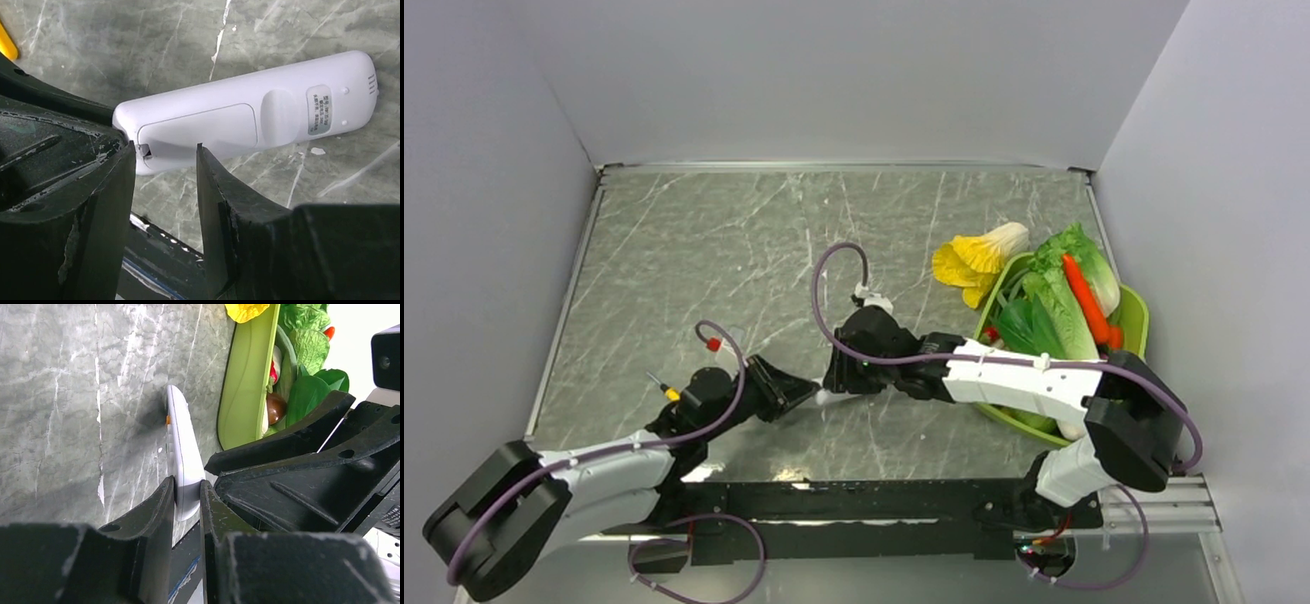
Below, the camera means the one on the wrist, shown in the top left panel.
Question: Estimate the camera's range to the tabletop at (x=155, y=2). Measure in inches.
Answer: 8.7 in

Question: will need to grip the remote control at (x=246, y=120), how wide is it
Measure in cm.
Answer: 4.0 cm

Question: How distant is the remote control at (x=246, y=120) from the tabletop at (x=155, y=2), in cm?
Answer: 12.3 cm

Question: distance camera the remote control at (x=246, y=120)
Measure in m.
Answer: 0.150 m

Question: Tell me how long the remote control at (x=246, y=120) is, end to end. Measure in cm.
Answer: 12.6 cm

